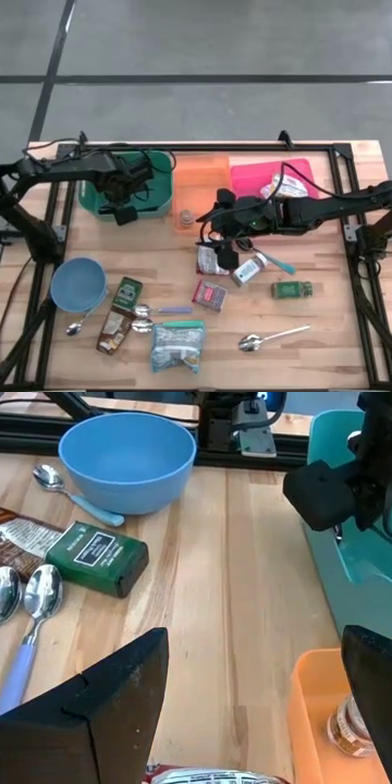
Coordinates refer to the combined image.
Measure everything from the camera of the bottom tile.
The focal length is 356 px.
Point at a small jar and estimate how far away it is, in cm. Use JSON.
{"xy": [350, 725], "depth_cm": 25.1}
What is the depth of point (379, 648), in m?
0.087
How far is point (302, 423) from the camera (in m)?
0.615
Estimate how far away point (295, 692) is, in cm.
24.7
